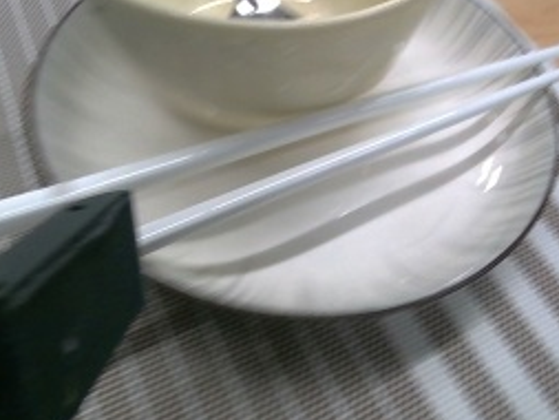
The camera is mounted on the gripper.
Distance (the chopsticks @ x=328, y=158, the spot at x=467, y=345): 0.08 meters.
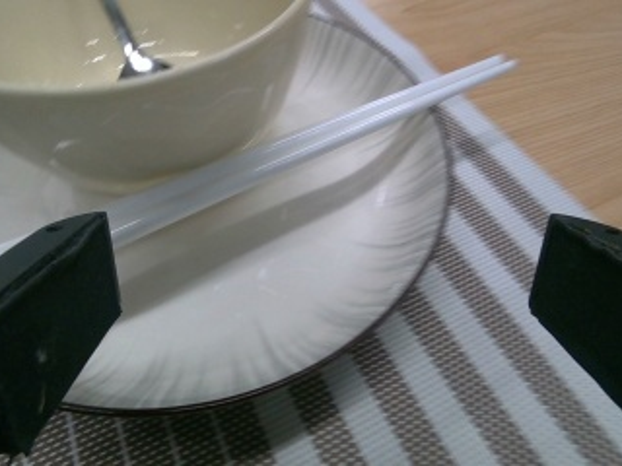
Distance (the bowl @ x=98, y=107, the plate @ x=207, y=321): 0.07 meters.
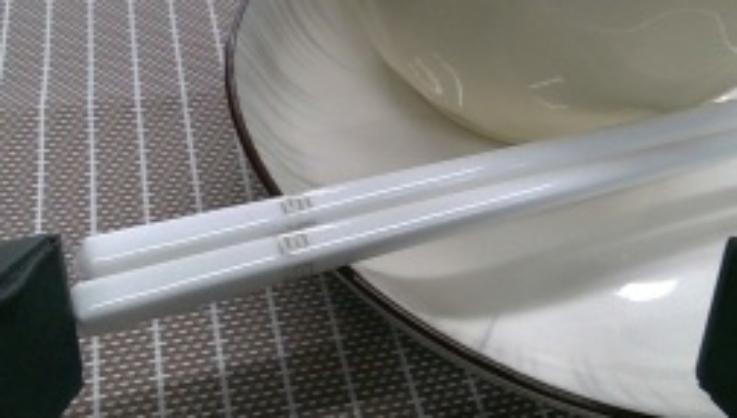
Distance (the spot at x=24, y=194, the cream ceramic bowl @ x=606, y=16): 0.13 meters.
